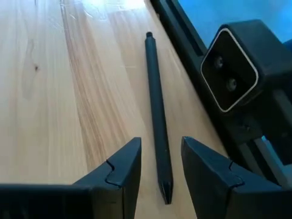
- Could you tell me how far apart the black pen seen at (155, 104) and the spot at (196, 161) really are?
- About 7.5 centimeters
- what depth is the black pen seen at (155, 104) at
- About 15.2 centimeters
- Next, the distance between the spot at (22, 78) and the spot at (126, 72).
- About 9.0 centimeters
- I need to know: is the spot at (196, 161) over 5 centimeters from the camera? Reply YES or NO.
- YES
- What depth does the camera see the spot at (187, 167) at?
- About 9.5 centimeters
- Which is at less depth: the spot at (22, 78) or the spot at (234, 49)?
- The spot at (234, 49)
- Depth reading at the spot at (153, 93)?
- About 15.7 centimeters
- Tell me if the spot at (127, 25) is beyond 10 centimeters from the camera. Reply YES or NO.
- YES
